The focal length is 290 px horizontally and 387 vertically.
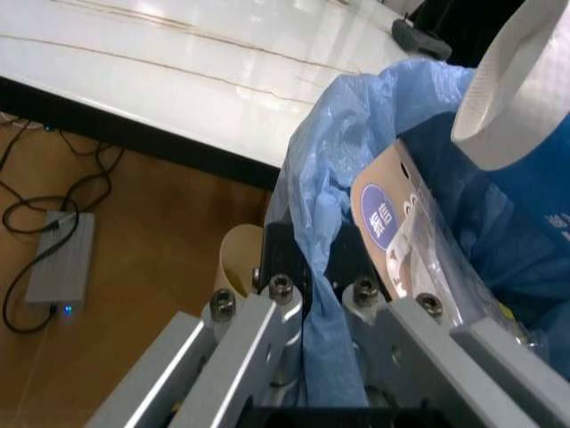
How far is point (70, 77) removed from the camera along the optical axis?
0.266 m

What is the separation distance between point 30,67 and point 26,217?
91.4 centimetres

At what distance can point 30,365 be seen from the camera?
0.750 m

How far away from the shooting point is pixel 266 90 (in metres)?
0.390

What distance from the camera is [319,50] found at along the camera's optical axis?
1.747 feet

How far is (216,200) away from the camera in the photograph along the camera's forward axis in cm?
127.9

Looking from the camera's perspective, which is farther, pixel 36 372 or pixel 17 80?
pixel 36 372

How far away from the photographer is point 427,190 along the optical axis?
198 millimetres

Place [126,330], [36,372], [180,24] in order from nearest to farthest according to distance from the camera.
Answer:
[180,24], [36,372], [126,330]

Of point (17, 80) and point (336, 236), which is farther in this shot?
point (17, 80)

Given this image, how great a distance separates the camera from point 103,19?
0.327m

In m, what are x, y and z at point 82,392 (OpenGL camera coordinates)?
(-0.541, -0.361, -0.765)

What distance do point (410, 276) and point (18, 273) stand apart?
1.097 metres

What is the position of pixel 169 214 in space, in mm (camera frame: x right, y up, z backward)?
(-453, 1, -1148)

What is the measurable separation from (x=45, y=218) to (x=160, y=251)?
0.358 m

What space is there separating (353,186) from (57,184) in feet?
3.997

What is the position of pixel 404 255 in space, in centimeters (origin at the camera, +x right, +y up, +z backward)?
(6.9, -1.7, -16.0)

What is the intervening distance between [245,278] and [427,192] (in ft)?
2.962

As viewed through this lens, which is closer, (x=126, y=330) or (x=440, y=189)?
(x=440, y=189)

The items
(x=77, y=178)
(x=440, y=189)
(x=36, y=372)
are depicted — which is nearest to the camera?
(x=440, y=189)

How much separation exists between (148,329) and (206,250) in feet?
1.017

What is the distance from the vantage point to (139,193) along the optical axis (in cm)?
114.1

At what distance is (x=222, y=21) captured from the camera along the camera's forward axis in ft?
1.434
